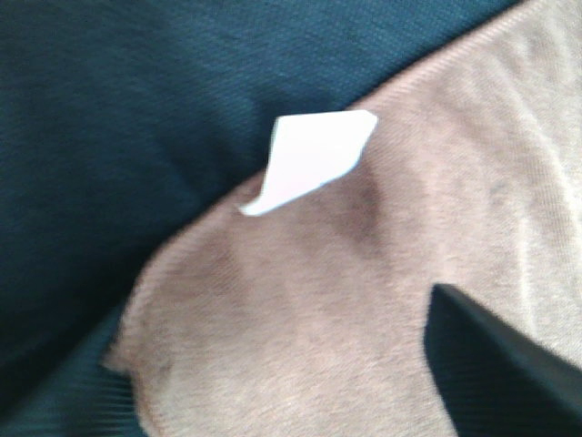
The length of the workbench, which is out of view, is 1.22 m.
Query: dist the white tag seen at <314, 155> to the surface at <546, 33>? (Unit: metres)
Result: Approximately 0.109 m.
Query: Could you figure out which of the surface at <111, 181> and the surface at <480, 221> is farther away?
Result: The surface at <480, 221>.
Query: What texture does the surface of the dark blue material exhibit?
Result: The dark blue material exhibits a woven fabric texture.
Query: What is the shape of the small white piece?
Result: The small white piece is an irregular quadrilateral that tapers to a point at its lower left.
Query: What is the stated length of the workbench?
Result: 1.22 m
Query: Of the surface at <82, 424> and the surface at <220, 89>, which one is farther from the camera?
Result: The surface at <220, 89>.
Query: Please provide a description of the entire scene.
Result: A light brown cloth lies over a dark blue woven fabric, with its edge running diagonally across the view. A small white tag-like piece rests at the edge of the cloth. A dark, blurred object, probably part of the gripper, appears at the lower right.
